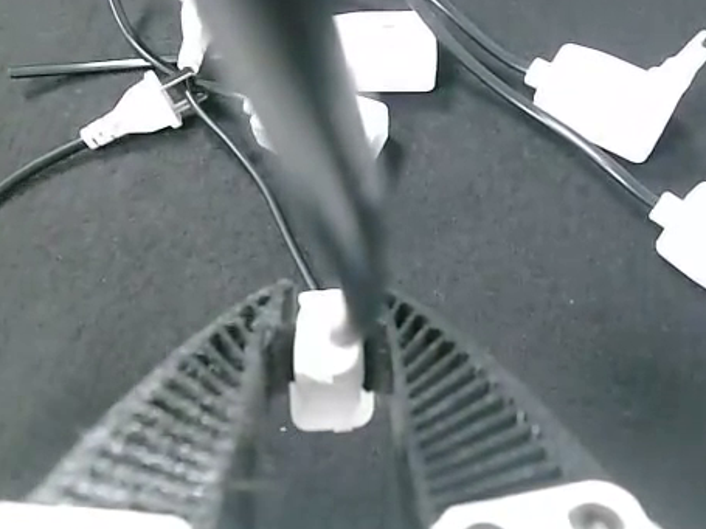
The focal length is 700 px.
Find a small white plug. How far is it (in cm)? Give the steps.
Position in the image: (325, 374)
Opposite edges: (294, 360), (363, 360)
Size in the image = 363 - 294 = 69 px
True size: about 1.2 cm
Depth = focal length * true size / size in the image = 700 * 1.2 / 69 = 12.2 cm
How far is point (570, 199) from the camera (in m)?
0.264
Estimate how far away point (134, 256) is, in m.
0.270
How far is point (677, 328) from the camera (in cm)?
24.0
